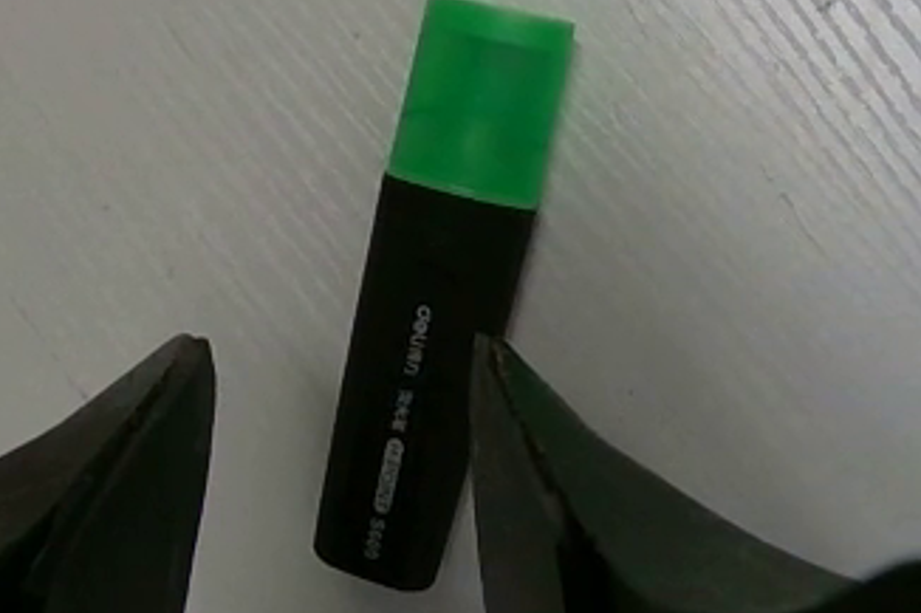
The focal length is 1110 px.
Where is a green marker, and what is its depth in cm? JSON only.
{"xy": [487, 72], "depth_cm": 18.6}
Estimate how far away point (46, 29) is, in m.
0.23
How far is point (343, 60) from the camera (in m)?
0.21
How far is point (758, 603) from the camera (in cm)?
6.8
